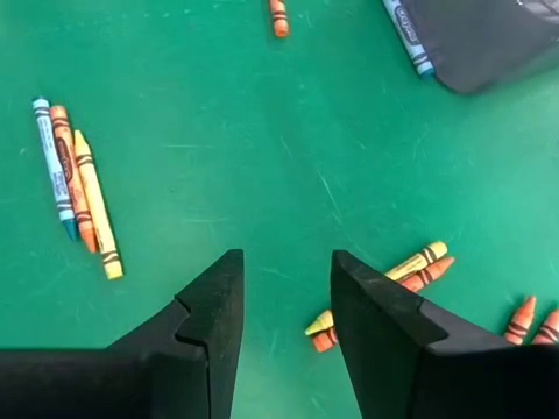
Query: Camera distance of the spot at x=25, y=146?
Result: It's 224 millimetres away.
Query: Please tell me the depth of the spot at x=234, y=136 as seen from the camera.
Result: It's about 231 millimetres away.
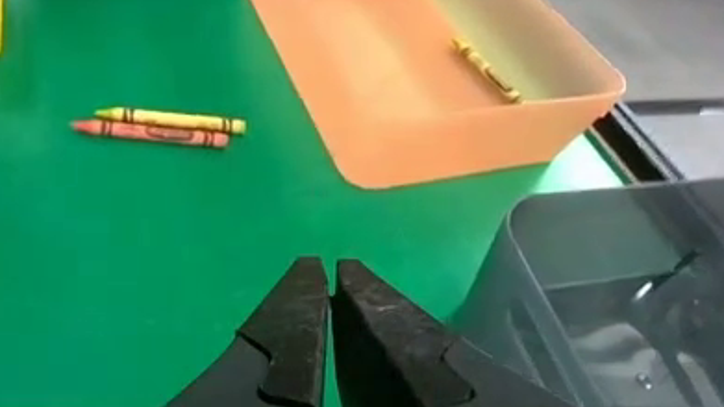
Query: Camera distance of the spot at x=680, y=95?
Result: It's 2247 millimetres away.
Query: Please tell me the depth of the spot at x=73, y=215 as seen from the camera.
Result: It's about 306 millimetres away.
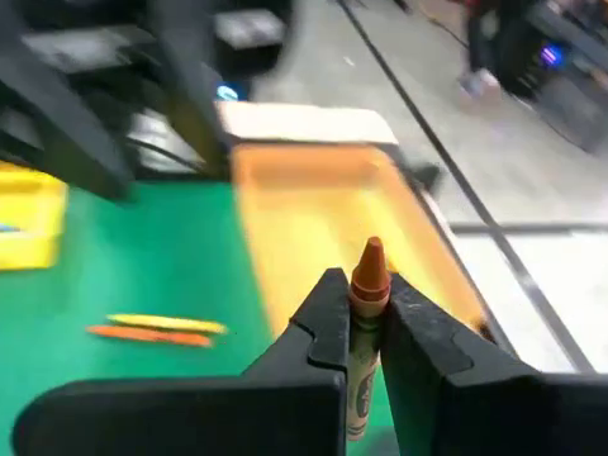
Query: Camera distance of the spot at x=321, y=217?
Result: It's 510 millimetres away.
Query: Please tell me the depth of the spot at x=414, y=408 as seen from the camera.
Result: It's about 73 millimetres away.
